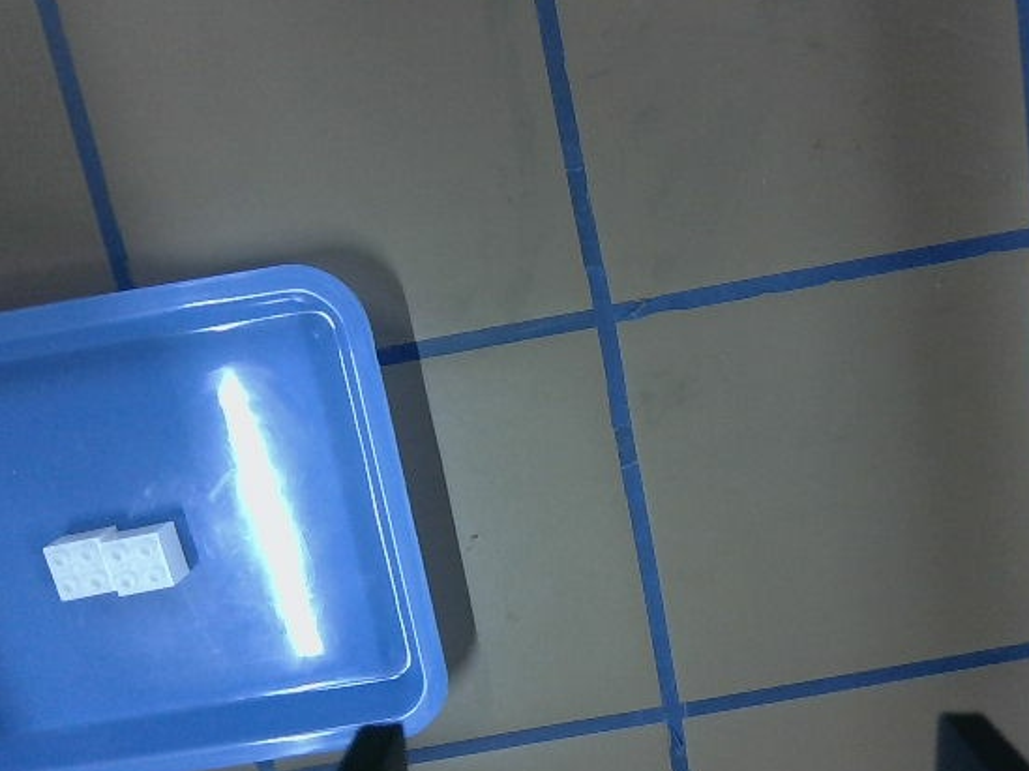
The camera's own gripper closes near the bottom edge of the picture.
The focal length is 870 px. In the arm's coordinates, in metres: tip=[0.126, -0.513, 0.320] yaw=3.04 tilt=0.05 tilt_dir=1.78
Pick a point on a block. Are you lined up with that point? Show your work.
Block: pixel (75, 556)
Going straight down, the gripper lands at: (616, 437)
Gap right in the image ≈ -0.294 m
Gap up in the image ≈ -0.056 m
Image right, in the arm's axes = (cos(yaw), sin(yaw)) = (cos(3.04), sin(3.04)) = (-0.995, 0.101)
Image up, in the arm's axes = (-sin(yaw), cos(yaw)) = (-0.101, -0.995)
Move = gap right × image right + gap up × image up = -0.294 × (-0.995, 0.101) + (-0.056) × (-0.101, -0.995) = (0.298, 0.026) m
New position = tip + move = (0.126, -0.513) + (0.298, 0.026) = (0.424, -0.487) m
Distance to move = √(0.298² + 0.026²) = 0.299 m
Lined up (within 0.02 m)? 0.299 ≥ 0.02, so no
